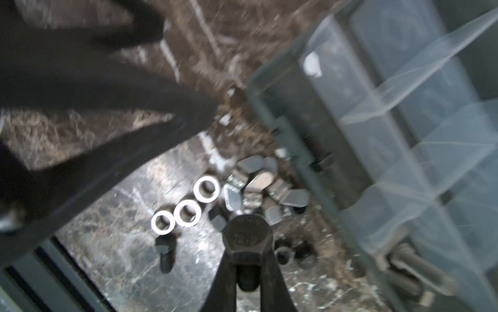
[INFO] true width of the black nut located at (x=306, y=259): 2.1 centimeters.
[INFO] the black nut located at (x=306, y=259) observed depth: 16.5 centimeters.
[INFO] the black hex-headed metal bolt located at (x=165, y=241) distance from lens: 16.1 centimeters.
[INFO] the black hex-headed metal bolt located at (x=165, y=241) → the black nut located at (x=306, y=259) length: 13.2 centimeters.
